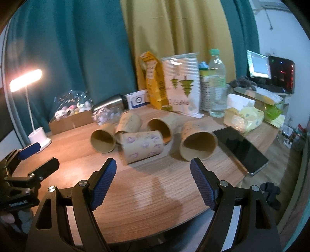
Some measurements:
distance the dark phone seen at column 240, row 148 to the yellow box seen at column 153, row 81 (cm): 41.4
estimated 3D distance, the plain cup seen at column 103, row 139 to the flower-printed paper cup seen at column 142, row 146 (cm): 17.1
the flower-printed paper cup seen at column 142, row 146 compared to the yellow box seen at column 153, row 81, nearer: flower-printed paper cup
point column 102, row 182 to point column 222, row 157 straight line (cm): 24.0
